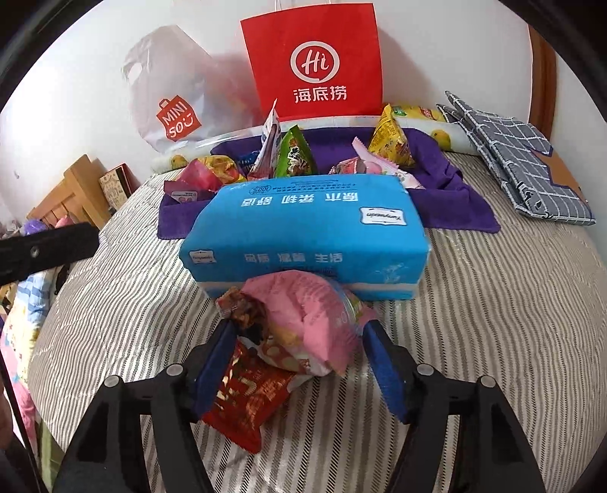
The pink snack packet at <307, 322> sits 9.9 cm from the camera.
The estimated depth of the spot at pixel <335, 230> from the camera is 12.7 cm.
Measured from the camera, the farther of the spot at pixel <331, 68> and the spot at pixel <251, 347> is the spot at pixel <331, 68>.
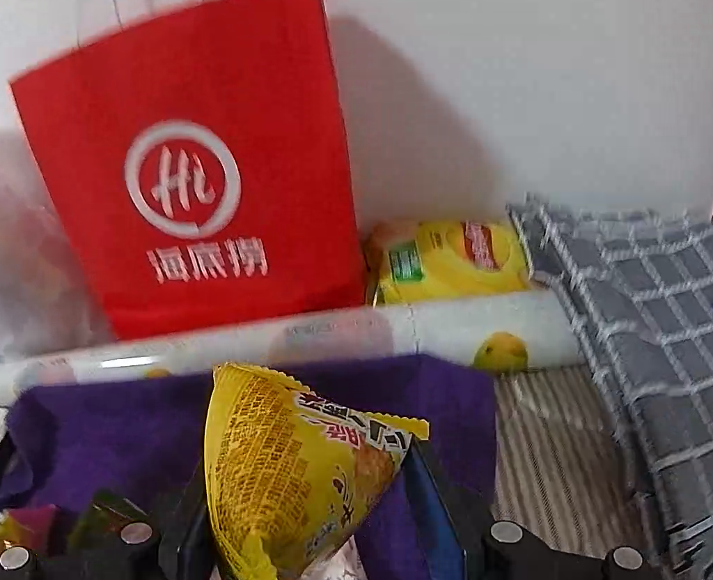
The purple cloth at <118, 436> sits 27.3 cm from the camera.
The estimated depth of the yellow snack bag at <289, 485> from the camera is 8.2 cm.
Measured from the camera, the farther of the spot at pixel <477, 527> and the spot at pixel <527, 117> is the spot at pixel <527, 117>.
